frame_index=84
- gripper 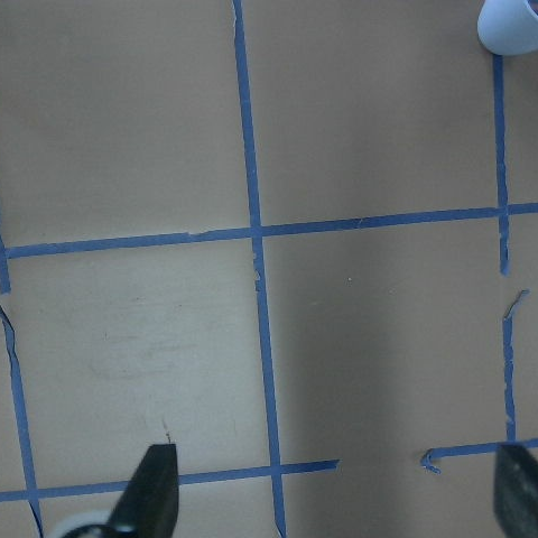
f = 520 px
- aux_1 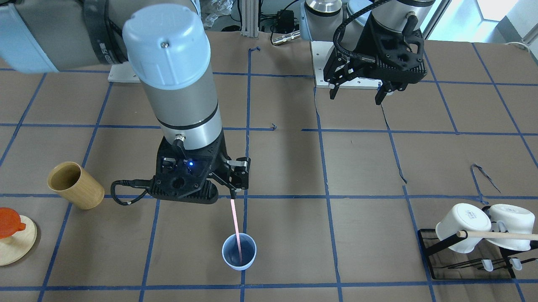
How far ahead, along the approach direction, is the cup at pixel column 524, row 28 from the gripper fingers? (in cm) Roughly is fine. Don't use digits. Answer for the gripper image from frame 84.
Twenty-seven centimetres.
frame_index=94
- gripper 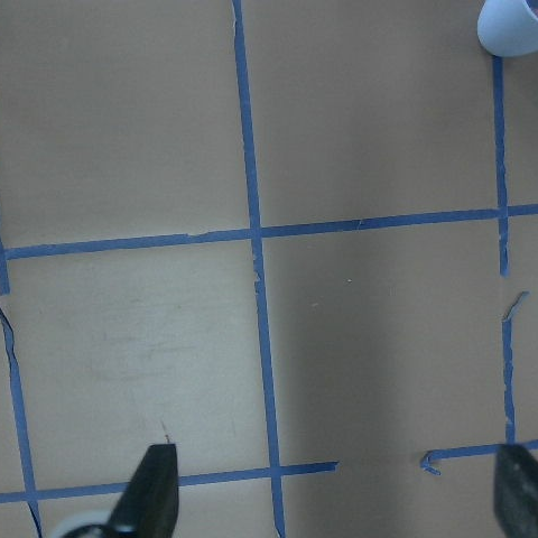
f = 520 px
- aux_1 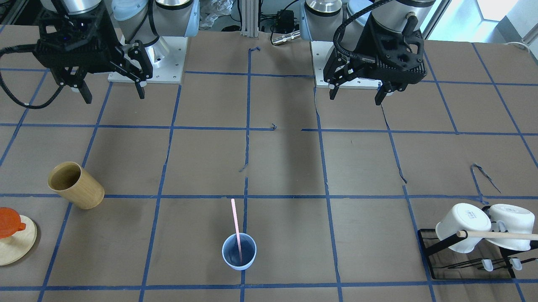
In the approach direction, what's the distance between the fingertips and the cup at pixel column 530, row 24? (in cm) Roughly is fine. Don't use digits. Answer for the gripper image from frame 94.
Twenty-six centimetres.
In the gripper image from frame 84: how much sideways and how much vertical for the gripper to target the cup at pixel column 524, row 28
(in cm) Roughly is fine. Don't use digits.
Right by seventeen centimetres, up by twenty-two centimetres.
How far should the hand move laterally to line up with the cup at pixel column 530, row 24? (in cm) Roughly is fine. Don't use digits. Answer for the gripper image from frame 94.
Right by seventeen centimetres.
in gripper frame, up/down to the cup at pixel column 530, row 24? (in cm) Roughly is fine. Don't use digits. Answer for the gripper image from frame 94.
Up by twenty-two centimetres.
